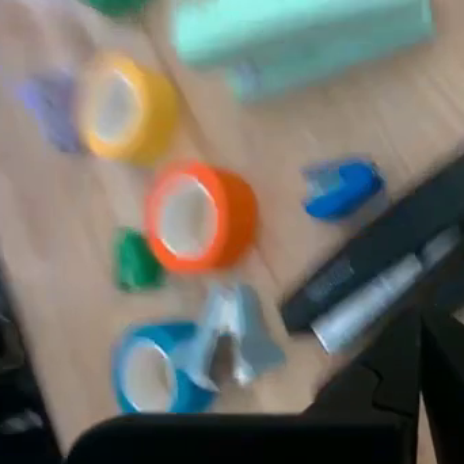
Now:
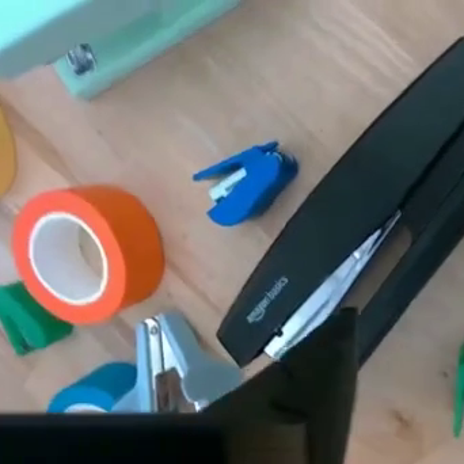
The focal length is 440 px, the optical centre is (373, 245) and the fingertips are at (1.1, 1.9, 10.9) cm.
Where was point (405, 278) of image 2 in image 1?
[452, 294]
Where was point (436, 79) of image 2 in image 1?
out of view
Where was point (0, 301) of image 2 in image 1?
[122, 243]
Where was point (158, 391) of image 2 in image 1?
[216, 348]
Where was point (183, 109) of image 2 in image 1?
[310, 123]
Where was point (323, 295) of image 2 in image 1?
[379, 292]
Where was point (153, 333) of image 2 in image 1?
[226, 297]
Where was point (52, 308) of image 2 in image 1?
[159, 255]
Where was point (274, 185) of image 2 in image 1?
[361, 195]
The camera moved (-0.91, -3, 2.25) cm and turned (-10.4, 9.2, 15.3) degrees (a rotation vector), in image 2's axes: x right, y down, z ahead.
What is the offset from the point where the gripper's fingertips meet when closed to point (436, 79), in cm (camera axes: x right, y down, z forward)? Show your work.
Same point in image 1: out of view, so can't triangulate
Estimated depth ≈ 13.1 cm
Right of the camera = (x − centre x) × depth / focal length = (436 − 373) × 13.1 / 440 = 1.9 cm
Down from the camera = (y − centre y) × depth / focal length = (79 − 245) × 13.1 / 440 = -4.9 cm
Offset = (right, down, depth) − fingertips = (1.9, -4.9, 13.1) − (1.1, 1.9, 10.9) = (0.8, -6.8, 2.2) cm
Would closing now pinch that exact spot? no
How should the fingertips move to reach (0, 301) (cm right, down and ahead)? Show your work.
Same point in image 1: (122, 243)
Lens distortion: small
With the camera's turn undone = (122, 243) rotated by (10.4, -9.2, -15.3) degrees = (16, 243)
Parallax in y = 243 − 301 = -58 px
Pixels from centre = 243 − 245 = -2 px
Depth = (focal length × move down − pixels from centre × move ahead) / parallax = (440 × (-3) − (-2) × 2.25) / (-58) = (-1320 − (-4.5)) / (-58) = -1315.5 / (-58) = 22.7 cm
Right of the camera ≈ -19.5 cm
Down from the camera ≈ 3.0 cm
Offset = (right, down, depth) − fingertips = (-19.5, 3.0, 22.7) − (1.1, 1.9, 10.9) = (-20.6, 1.1, 11.8) cm
Would closing now pinch that exact spot? no
